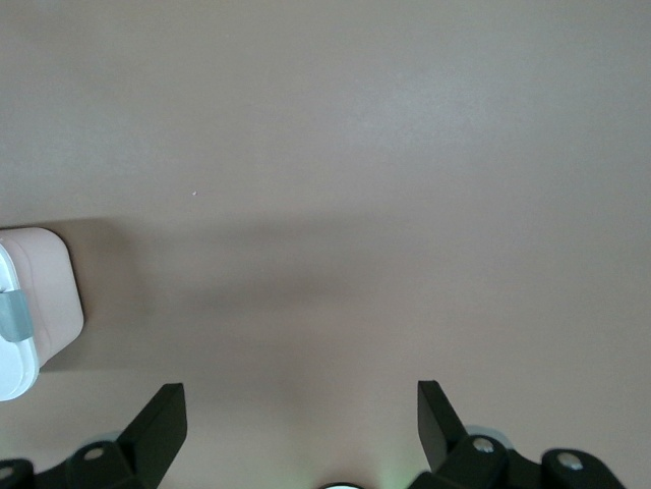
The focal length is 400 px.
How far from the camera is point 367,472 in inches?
26.59

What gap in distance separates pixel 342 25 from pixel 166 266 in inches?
17.27

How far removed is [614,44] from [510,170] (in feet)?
0.642

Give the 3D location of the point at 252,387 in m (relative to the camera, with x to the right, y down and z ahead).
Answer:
(-0.126, 0.237, 0.658)

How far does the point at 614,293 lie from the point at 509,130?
0.940ft

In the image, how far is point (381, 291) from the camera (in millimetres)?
600

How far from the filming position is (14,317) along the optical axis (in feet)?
1.610

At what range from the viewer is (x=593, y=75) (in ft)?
1.669

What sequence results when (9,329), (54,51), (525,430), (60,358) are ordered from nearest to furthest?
(9,329) < (54,51) < (525,430) < (60,358)

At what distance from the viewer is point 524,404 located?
24.43 inches

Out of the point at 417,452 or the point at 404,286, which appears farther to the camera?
the point at 417,452

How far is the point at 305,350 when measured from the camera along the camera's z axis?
0.634 meters

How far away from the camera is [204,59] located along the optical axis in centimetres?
54.8

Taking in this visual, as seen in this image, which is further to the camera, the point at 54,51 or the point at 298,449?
the point at 298,449

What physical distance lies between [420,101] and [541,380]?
1.516 ft

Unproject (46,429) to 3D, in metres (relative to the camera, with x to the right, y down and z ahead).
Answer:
(-0.518, 0.337, 0.717)

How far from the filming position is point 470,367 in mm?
614

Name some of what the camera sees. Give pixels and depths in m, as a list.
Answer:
- box (42, 295): 0.540 m
